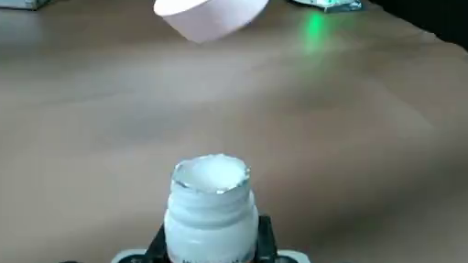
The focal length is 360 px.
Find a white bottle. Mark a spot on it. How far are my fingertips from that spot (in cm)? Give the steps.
Where the fingertips would meet: pixel (219, 234), depth ≈ 15.6 cm
White bottle: pixel (212, 214), depth ≈ 11.1 cm
Forward = object depth - fingertip depth = 11.1 - 15.6 = -4.5 cm
Right of the fingertips ≈ 0.0 cm
Down from the fingertips ≈ -2.1 cm
Distance = √(forward² + right² + down²) = √((-4.5)² + 0.0² + (-2.1)²) = 5.0 cm
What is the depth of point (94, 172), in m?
0.455
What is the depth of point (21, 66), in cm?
64.7
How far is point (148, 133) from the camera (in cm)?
52.5
